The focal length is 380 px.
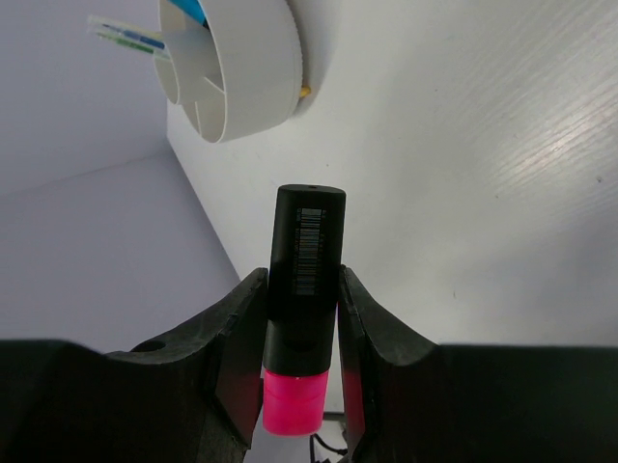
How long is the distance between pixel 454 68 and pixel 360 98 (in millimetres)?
95

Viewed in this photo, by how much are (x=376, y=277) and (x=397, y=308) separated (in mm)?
38

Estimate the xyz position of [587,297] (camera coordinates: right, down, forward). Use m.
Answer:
(0.160, 0.041, 0.222)

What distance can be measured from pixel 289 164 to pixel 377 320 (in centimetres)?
38.6

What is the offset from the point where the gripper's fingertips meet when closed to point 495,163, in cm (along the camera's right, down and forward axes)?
(11.9, -6.1, 9.0)

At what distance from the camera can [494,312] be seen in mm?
284

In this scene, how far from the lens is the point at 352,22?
29.4 centimetres

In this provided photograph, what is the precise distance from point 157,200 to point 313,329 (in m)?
0.85

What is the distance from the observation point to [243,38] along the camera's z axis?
0.30 m

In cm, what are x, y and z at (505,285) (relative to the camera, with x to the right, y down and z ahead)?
(13.3, 4.0, 26.7)

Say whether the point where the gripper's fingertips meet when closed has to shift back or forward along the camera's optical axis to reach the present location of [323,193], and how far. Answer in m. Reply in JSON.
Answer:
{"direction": "back", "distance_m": 0.019}

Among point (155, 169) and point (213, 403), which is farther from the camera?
point (155, 169)

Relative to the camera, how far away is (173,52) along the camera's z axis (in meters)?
0.31

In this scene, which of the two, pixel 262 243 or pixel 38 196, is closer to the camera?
pixel 262 243

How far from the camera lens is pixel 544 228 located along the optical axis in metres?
0.23

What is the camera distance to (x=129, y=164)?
2.963 feet

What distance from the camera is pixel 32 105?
0.63 m

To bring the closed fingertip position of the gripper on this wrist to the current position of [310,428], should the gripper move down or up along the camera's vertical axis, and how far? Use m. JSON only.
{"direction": "down", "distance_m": 0.064}

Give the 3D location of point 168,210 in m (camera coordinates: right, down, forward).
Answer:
(-0.353, -0.043, 0.896)

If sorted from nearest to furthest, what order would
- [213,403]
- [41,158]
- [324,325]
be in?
[213,403] < [324,325] < [41,158]

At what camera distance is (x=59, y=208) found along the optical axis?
820 mm

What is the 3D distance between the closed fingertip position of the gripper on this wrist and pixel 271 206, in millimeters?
405

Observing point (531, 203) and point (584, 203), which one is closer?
point (584, 203)

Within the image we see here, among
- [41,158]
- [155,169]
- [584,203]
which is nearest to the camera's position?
[584,203]

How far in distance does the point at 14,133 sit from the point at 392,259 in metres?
0.69

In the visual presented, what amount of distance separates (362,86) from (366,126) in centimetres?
3.3

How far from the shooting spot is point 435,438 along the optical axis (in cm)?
3.0
